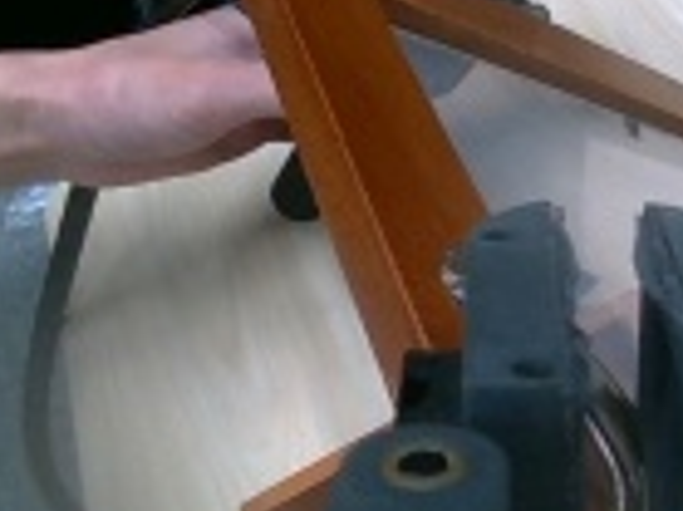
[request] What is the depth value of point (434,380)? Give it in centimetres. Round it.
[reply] I'd estimate 9 centimetres.
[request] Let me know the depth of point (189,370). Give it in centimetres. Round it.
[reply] 44 centimetres from the camera.
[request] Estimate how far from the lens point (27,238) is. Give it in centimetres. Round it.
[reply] The camera is 173 centimetres from point (27,238).
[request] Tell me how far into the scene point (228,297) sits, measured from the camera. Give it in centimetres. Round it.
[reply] Estimated at 45 centimetres.
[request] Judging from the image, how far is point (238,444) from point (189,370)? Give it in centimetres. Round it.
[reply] Roughly 5 centimetres.
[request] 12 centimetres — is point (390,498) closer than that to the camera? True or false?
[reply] true
